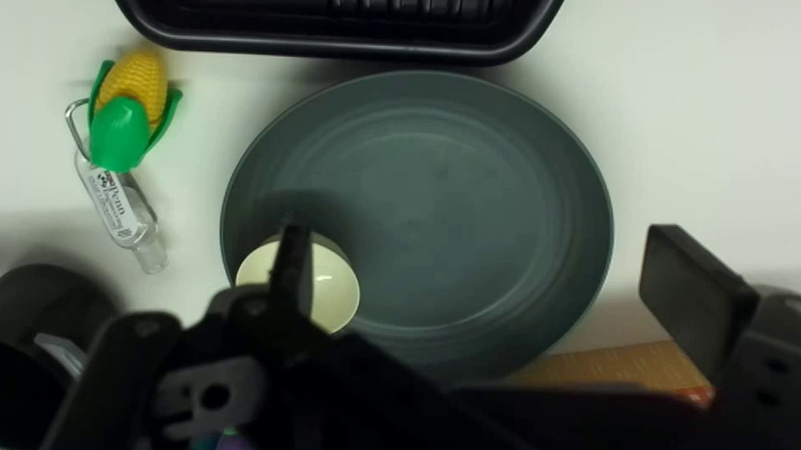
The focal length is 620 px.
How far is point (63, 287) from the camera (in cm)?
43.0
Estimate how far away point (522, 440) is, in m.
0.077
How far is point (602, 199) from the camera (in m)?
0.371
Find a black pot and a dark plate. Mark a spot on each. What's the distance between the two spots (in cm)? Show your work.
Black pot: at (28, 312), depth: about 40.0 cm
Dark plate: at (454, 199), depth: about 41.7 cm
Offset in the image plane: about 28.9 cm
Depth offset = 41.7 - 40.0 = 1.7 cm
Distance = sqrt(offset in the image plane^2 + depth offset^2) = sqrt(28.9^2 + 1.7^2) = 28.9 cm
